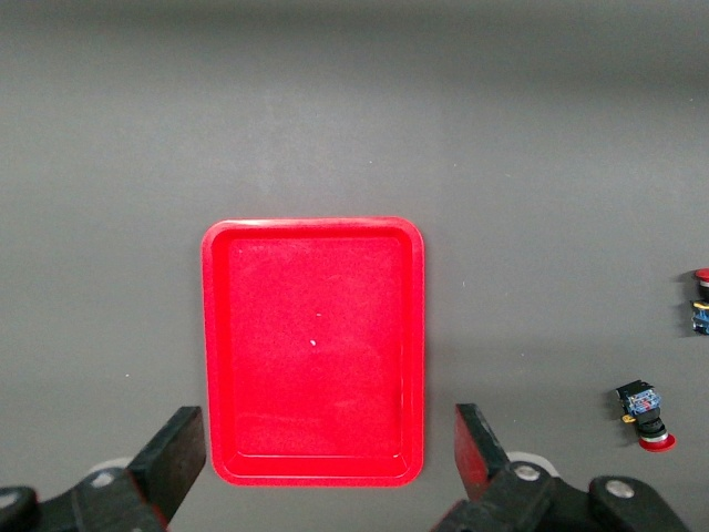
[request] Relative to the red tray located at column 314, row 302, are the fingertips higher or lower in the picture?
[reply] lower
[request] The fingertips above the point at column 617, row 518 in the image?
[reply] yes
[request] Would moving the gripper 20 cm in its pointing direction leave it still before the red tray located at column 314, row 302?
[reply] yes
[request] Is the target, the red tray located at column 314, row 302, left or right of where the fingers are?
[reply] left
